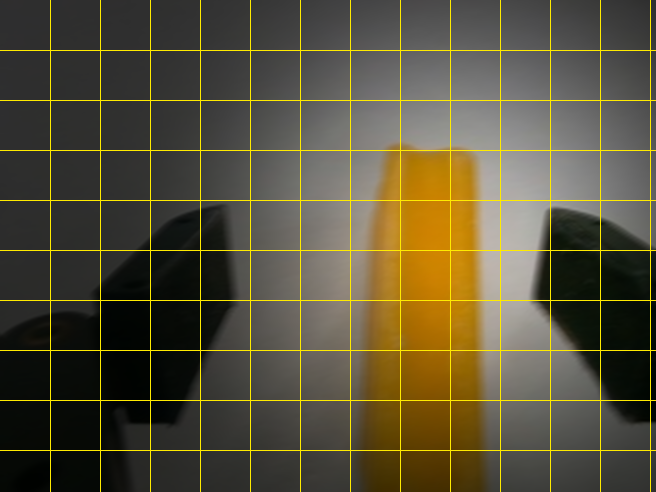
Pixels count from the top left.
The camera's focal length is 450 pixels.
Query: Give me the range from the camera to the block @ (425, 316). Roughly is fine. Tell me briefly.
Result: The depth is 0.12 m.
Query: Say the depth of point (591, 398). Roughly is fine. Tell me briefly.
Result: It's 0.18 m away.
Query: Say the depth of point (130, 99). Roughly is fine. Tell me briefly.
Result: Point (130, 99) sits about 0.22 m away.
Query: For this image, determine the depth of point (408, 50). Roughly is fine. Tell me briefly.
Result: It's 0.23 m away.
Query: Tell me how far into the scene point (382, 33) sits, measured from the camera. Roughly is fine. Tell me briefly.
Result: About 0.23 m from the camera.
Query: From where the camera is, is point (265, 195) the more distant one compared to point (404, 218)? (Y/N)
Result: Y
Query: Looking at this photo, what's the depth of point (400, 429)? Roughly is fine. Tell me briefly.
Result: 0.11 m, roughly.
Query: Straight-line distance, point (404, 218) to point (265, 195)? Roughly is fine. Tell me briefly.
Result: They're about 0.09 m apart.
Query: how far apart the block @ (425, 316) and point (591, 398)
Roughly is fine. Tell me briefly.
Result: About 0.11 m.
